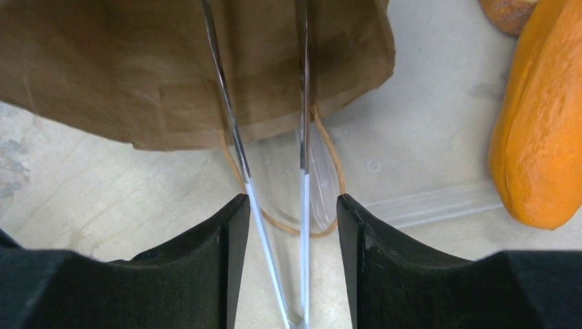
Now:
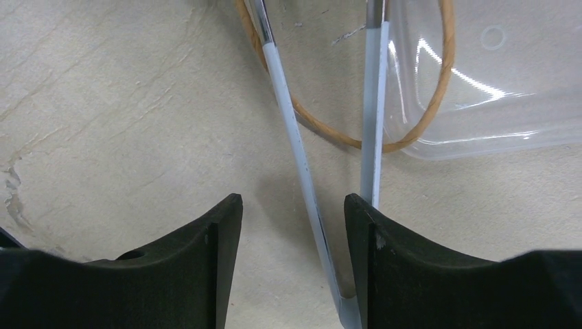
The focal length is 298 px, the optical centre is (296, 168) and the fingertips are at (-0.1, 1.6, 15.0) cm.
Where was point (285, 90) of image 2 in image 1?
[256, 204]
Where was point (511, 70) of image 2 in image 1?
[387, 182]
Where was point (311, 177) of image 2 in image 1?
[270, 251]
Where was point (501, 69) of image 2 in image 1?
[381, 181]
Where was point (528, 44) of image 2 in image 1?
[394, 168]
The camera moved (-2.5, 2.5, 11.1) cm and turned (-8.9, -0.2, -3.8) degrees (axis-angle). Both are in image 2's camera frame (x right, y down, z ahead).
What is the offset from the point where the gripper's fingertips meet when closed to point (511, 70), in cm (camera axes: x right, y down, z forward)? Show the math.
In image 1: (387, 182)
Lens distortion: small
Without the rotation = (387, 182) rotated by (8.9, 0.2, 3.8) degrees = (389, 142)
Disparity in x = 389 - 511 = -122 px
Pixels from centre = 389 - 296 = 93 px
Depth = (focal length * move right - pixels from centre * move ahead) / disparity = (298 * (-2.5) - 93 * 11.1) / (-122) = (-745 - 1032.3) / (-122) = -1777.3 / (-122) = 14.6 cm
Right of the camera ~ 10.7 cm
Down from the camera ~ -4.9 cm
Offset = (right, down, depth) - fingertips = (10.7, -4.9, 14.6) - (-0.1, 1.6, 15.0) = (10.8, -6.5, -0.4) cm
If I closed now, would that point be between the fingertips? no
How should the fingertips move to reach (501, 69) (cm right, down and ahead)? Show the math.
In image 1: (381, 181)
Lens distortion: small
Without the rotation = (381, 181) rotated by (8.9, 0.2, 3.8) degrees = (383, 140)
Disparity in x = 383 - 501 = -118 px
Pixels from centre = 383 - 296 = 87 px
Depth = (focal length * move right - pixels from centre * move ahead) / disparity = (298 * (-2.5) - 87 * 11.1) / (-118) = (-745 - 965.7) / (-118) = -1710.7 / (-118) = 14.5 cm
Right of the camera ~ 10.2 cm
Down from the camera ~ -4.9 cm
Offset = (right, down, depth) - fingertips = (10.2, -4.9, 14.5) - (-0.1, 1.6, 15.0) = (10.3, -6.5, -0.5) cm
If I closed now, would that point be between the fingertips? no
